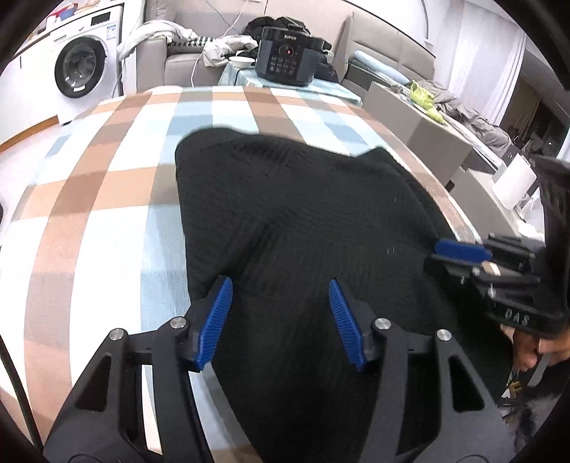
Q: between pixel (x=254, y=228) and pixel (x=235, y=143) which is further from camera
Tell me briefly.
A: Pixel (x=235, y=143) is further away.
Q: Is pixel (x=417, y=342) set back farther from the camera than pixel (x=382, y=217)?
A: No.
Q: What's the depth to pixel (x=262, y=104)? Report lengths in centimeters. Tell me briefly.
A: It's roughly 41 cm from the lens.
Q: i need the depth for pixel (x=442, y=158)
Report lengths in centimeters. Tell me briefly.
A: Depth: 74 cm.
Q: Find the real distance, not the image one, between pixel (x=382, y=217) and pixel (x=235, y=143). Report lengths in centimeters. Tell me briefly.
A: They're about 15 cm apart.
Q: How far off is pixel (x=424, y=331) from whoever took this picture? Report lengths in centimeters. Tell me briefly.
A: 13 cm.
